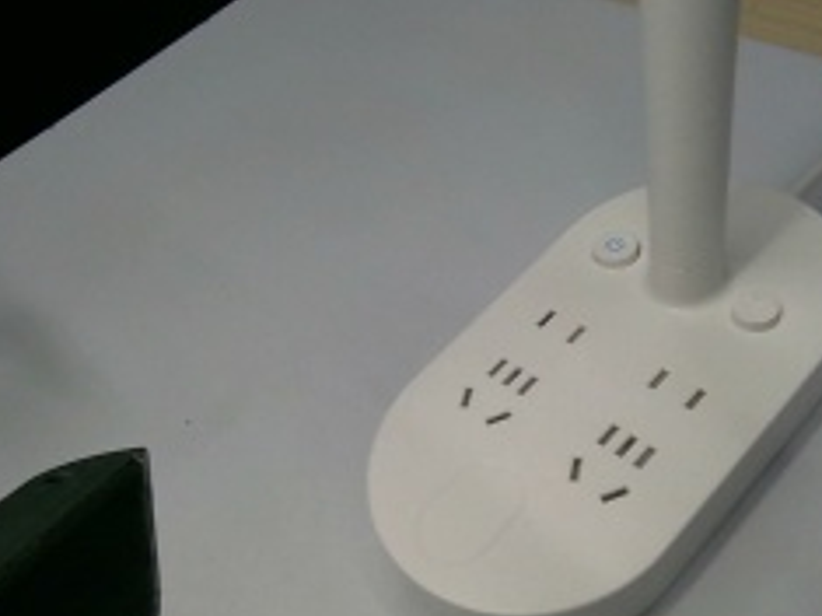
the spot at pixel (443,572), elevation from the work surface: 1.2 inches
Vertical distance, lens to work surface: 8.7 inches
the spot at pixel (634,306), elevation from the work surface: 1.2 inches
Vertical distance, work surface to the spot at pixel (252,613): 0.0 inches
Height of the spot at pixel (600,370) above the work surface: 1.2 inches
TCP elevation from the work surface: 4.9 inches
